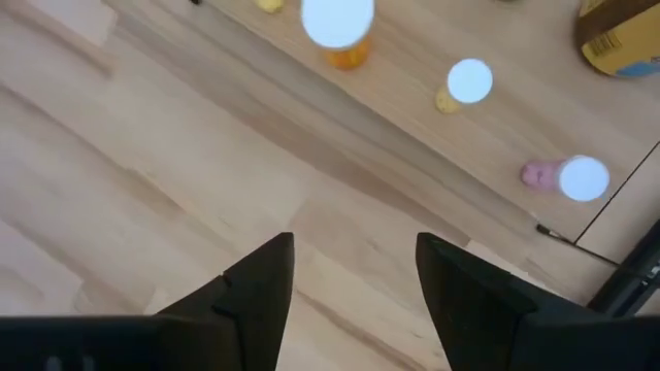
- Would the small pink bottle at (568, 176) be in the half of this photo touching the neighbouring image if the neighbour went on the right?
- yes
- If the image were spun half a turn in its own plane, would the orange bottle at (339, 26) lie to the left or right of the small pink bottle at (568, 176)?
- right
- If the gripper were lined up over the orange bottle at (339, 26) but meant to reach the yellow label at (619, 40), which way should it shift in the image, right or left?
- right
